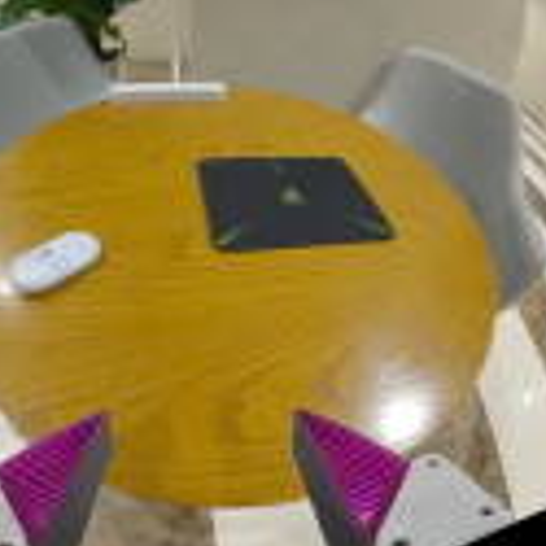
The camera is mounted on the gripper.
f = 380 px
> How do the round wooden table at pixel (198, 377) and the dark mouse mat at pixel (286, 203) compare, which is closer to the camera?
The nearer one is the round wooden table.
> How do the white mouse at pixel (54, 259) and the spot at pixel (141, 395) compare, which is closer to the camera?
The nearer one is the spot at pixel (141, 395).
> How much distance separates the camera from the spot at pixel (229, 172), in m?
Somewhere near 0.540 meters.
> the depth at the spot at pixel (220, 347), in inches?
Around 13.6 inches.
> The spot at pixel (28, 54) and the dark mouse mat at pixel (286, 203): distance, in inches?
Best guess: 43.6 inches.
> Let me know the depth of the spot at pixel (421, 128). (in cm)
Roughly 114.9 centimeters from the viewpoint.
